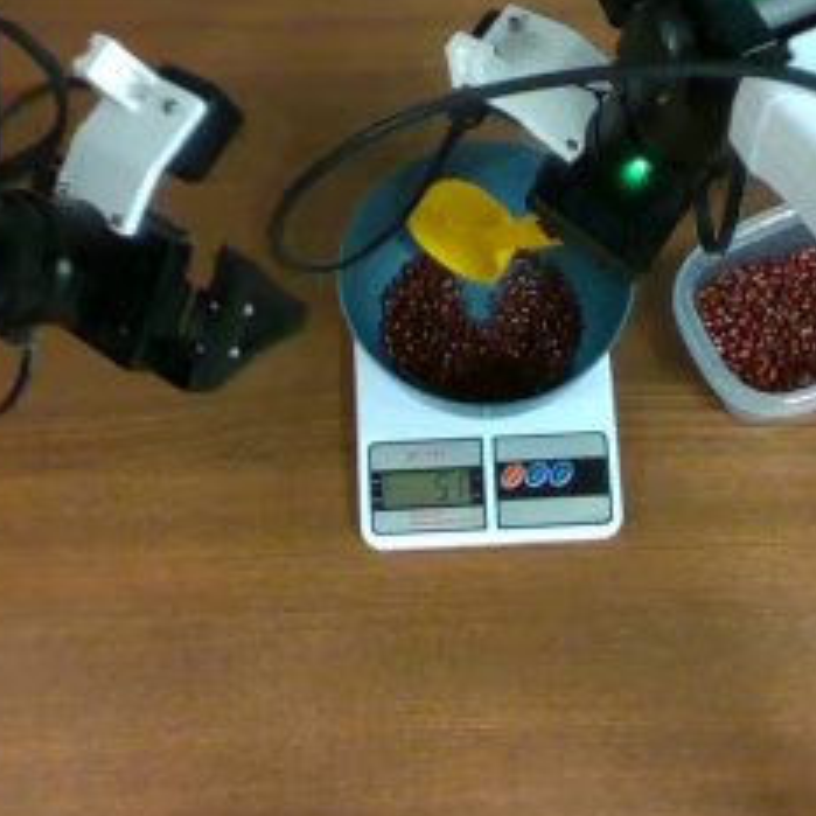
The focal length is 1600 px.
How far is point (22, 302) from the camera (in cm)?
67.6
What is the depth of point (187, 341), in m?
0.714
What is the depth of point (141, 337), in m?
0.702
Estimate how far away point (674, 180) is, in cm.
69.2
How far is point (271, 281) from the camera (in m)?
0.734
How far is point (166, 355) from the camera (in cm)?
72.0
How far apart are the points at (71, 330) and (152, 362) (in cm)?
4.7
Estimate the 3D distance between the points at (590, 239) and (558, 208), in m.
0.020
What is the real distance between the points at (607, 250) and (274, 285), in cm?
15.4
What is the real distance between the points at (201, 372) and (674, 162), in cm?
22.6
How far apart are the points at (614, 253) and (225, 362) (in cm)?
18.2
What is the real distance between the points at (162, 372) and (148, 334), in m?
0.026
